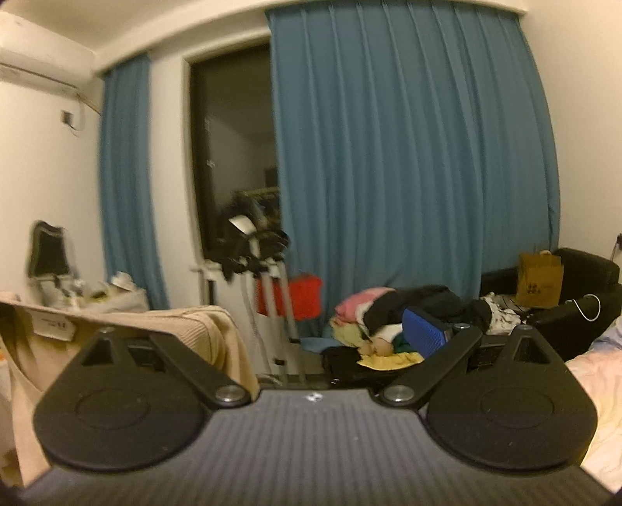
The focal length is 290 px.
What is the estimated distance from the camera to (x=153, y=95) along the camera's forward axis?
163.9cm

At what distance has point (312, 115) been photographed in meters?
1.464

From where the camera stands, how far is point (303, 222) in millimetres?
1566

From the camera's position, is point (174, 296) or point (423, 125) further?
point (174, 296)

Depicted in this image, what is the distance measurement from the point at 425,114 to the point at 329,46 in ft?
2.228

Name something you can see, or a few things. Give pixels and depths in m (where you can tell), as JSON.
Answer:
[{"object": "beige knit garment", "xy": [210, 331]}, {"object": "blue curtain", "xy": [408, 156], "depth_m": 1.471}]

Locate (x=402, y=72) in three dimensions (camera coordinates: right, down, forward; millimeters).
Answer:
(485, -963, 1387)

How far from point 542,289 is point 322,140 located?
58.29 inches

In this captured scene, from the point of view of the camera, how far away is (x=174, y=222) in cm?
175.7

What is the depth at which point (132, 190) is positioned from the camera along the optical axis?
5.469 ft

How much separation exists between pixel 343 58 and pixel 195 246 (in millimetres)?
1483

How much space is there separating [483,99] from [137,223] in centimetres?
234.3

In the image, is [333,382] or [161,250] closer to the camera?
[333,382]

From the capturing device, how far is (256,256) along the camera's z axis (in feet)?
3.535

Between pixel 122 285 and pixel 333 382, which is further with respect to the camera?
pixel 122 285

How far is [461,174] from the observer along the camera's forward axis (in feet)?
4.841

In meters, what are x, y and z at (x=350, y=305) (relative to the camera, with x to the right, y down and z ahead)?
(0.166, 0.306, 1.379)

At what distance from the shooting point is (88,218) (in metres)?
1.555
